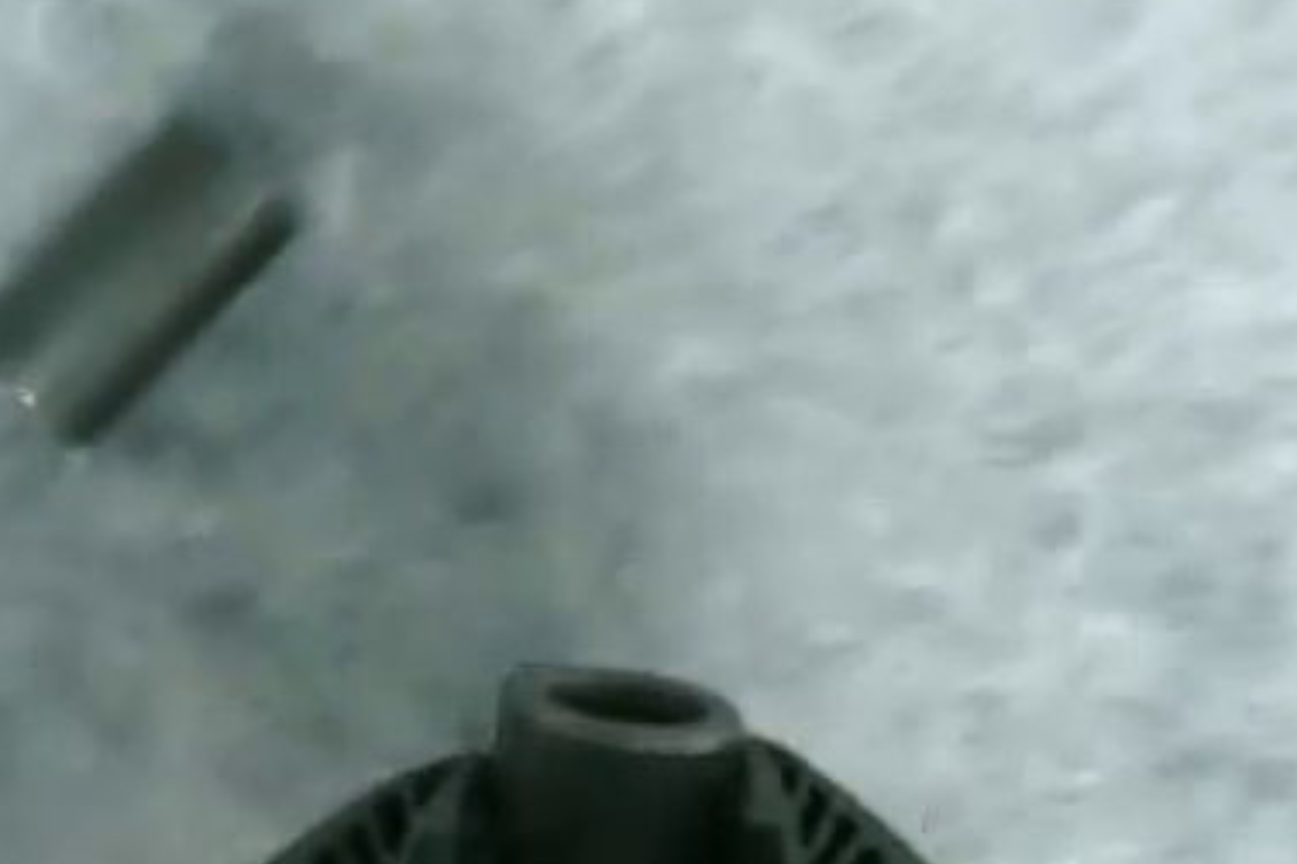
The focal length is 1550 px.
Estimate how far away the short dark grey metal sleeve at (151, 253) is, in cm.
16.1
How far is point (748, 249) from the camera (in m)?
0.18
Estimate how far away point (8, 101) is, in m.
0.18
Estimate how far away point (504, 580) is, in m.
0.17
